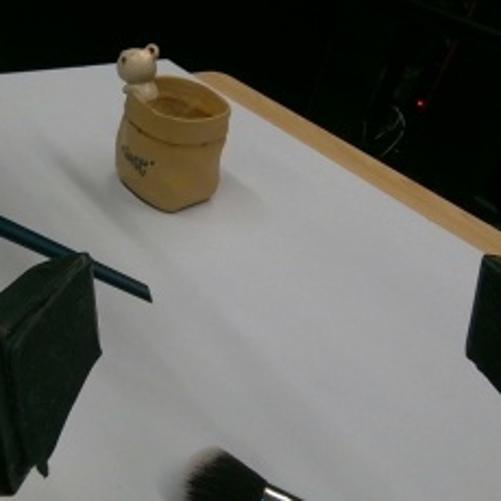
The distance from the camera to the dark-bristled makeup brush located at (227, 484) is 19.2 cm.
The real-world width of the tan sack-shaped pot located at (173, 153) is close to 8.0 cm.
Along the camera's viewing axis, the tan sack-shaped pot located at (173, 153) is 32.8 cm out.
